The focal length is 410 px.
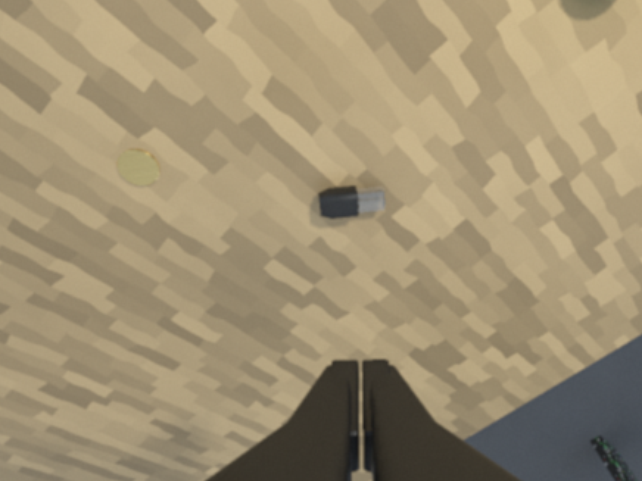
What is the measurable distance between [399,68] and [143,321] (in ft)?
0.723

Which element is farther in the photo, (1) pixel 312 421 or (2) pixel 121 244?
(2) pixel 121 244

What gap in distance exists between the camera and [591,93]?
8.31 inches

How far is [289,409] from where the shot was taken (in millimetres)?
341

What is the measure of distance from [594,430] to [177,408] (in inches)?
74.72

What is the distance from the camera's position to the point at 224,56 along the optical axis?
195 millimetres

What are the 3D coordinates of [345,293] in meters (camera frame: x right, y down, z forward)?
(0.017, 0.035, 0.278)

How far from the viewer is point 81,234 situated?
0.242 metres

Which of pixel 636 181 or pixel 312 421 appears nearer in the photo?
pixel 312 421

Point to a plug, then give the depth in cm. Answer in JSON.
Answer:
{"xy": [349, 200], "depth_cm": 22.4}

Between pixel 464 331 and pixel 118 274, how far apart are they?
238mm

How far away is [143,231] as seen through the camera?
0.243 meters

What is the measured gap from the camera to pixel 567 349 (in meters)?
0.325

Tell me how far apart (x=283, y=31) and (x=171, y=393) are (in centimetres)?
26.3

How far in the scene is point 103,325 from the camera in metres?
0.280

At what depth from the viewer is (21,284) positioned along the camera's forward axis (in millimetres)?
259

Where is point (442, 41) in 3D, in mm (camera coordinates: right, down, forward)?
(59, -96, 194)
